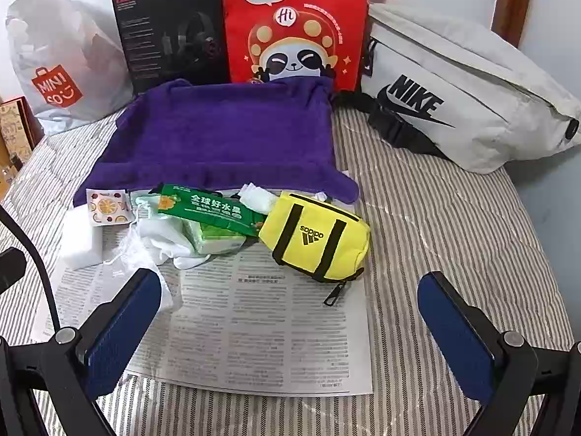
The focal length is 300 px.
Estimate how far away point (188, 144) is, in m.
0.45
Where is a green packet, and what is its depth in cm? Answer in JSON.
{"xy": [184, 202], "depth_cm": 29.8}
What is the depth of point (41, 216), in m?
0.35
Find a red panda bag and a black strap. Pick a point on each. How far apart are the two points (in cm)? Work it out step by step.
Red panda bag: pixel (296, 5), depth ≈ 41.8 cm
Black strap: pixel (287, 231), depth ≈ 30.7 cm
Difference across the image ≈ 33.2 cm
Depth difference = 41.8 − 30.7 = 11.1 cm
Total distance = √(difference across the image² + depth difference²) = √(33.2² + 11.1²) = 35.0 cm
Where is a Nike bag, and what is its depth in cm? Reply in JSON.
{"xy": [451, 91], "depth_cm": 36.5}
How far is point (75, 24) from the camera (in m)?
0.38
